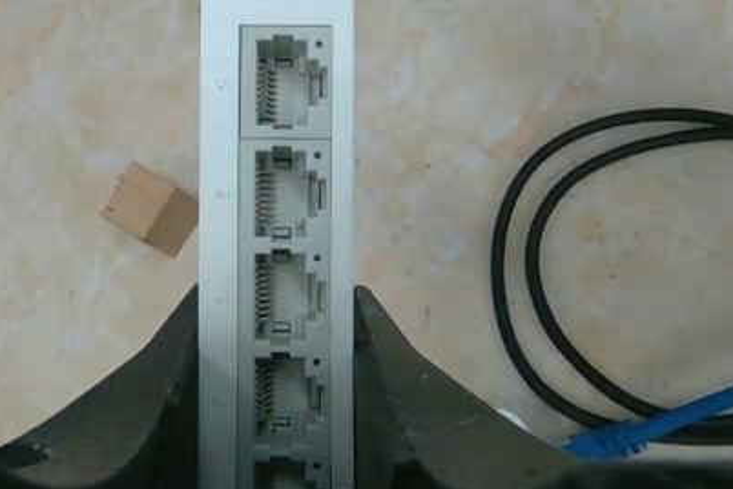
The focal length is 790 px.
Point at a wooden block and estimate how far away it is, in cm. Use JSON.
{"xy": [148, 210], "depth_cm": 35.4}
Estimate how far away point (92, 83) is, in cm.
43.8
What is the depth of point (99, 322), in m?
0.38
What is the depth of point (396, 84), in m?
0.36
